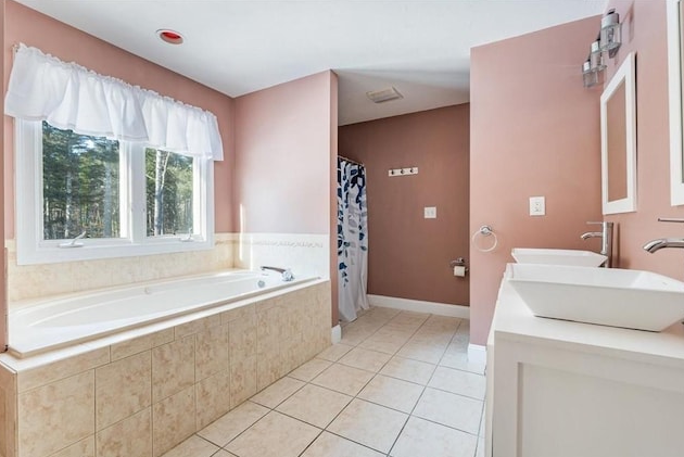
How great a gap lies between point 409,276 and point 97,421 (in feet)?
9.71

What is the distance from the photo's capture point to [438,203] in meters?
3.38

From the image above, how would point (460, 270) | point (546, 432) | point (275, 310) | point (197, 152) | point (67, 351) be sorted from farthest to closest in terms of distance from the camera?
point (460, 270)
point (197, 152)
point (275, 310)
point (67, 351)
point (546, 432)

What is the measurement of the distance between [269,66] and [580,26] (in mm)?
2163

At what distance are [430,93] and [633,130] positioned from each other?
1940mm

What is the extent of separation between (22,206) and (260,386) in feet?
5.62

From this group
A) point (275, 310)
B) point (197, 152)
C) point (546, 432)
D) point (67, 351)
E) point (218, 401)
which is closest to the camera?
point (546, 432)

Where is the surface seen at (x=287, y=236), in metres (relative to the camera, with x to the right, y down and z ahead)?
(-0.50, 0.07, 2.80)

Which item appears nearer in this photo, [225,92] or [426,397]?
[426,397]

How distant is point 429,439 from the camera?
1.47 metres

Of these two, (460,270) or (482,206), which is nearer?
(482,206)

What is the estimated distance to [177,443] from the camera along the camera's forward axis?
55.8 inches

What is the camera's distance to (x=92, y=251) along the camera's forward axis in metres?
2.05

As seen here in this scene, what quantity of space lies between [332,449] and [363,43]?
8.09ft

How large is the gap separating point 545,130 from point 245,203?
8.37 feet

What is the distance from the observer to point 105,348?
1.19m

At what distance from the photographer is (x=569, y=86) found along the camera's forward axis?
195 centimetres

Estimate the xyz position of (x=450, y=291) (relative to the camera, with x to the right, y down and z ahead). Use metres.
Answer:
(1.17, 0.68, 3.34)

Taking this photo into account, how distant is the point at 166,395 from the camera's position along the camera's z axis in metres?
1.38

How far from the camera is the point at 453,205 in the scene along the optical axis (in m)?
3.29

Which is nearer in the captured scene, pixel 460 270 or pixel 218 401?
pixel 218 401

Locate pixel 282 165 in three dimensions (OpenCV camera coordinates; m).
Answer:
(-0.54, -0.58, 2.80)

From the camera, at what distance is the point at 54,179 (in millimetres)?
1894
